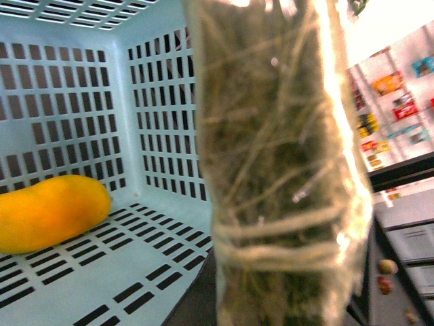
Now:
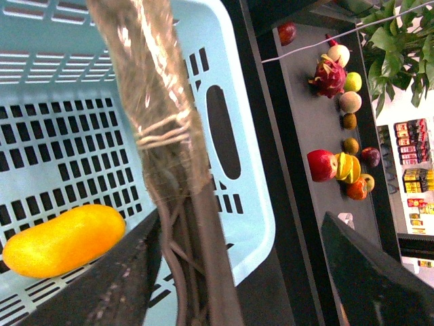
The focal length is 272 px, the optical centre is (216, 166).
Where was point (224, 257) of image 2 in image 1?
moved
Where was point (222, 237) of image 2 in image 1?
moved
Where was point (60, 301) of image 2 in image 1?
on the gripper
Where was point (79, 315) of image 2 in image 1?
on the gripper
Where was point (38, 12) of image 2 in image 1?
out of view
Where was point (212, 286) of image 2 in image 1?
moved
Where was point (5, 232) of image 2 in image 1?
out of view
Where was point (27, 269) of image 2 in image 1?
out of view
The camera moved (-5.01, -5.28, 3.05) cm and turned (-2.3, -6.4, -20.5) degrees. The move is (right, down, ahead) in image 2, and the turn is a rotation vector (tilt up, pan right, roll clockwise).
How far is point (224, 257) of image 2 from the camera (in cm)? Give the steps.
Match in image 1: it moved, so can't triangulate
Depth by eye ≈ 7.6 cm
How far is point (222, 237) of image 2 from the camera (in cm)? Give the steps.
Match in image 1: it moved, so can't triangulate
Depth by eye ≈ 7.7 cm
